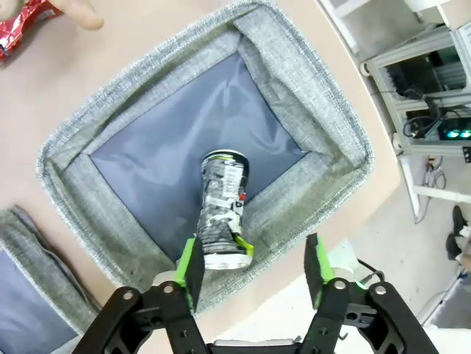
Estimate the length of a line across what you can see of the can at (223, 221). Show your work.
True span ≈ 11.6 cm
Opposite edges: (219, 149), (226, 269)
Span in the image = √((226 - 219)² + (269 - 149)²) = 120 px
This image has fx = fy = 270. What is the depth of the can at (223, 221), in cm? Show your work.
Distance = focal length · true span / span in the image = 270 · 11.6 / 120 = 26.1 cm
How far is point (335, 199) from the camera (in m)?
0.264
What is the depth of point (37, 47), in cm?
23.3
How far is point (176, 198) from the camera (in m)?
0.297
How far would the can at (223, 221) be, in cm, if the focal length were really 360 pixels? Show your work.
Distance = focal length · true span / span in the image = 360 · 11.6 / 120 = 34.8 cm
